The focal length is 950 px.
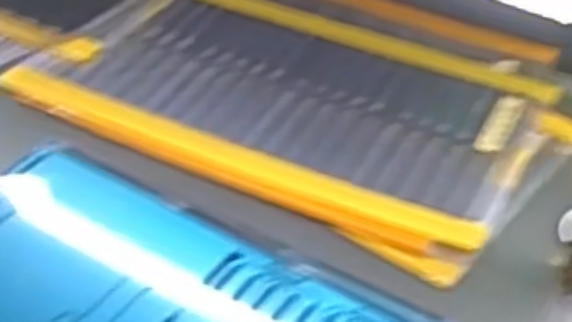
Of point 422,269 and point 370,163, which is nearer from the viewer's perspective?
point 422,269

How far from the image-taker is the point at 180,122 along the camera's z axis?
0.981 meters

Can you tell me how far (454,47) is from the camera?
3.489 feet

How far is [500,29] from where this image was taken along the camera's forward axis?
1084 mm

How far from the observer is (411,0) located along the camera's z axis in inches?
43.50

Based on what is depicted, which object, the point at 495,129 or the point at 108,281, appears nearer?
the point at 108,281

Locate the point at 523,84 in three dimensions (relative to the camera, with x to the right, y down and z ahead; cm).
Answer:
(25.9, -8.3, 103.0)

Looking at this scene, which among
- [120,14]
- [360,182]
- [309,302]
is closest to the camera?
[309,302]

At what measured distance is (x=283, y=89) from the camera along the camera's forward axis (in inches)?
40.07

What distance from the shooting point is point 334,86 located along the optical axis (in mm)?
1015

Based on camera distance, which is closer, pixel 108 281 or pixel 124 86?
pixel 108 281

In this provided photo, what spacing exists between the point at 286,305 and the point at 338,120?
0.244 m

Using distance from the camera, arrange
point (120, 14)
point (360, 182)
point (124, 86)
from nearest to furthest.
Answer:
point (360, 182)
point (124, 86)
point (120, 14)

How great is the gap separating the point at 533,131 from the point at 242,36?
346 millimetres

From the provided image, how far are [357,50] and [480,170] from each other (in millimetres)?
221

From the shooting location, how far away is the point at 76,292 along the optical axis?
803mm

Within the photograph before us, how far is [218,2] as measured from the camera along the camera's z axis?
3.751 ft

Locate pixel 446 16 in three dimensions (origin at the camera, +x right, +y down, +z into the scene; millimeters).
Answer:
(184, -167, 1092)

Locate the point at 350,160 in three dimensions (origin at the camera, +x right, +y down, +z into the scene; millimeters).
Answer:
(63, -1, 931)

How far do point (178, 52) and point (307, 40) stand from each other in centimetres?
14.5

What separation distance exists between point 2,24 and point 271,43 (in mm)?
319

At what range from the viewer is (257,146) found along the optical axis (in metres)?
0.959

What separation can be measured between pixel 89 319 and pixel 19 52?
400mm
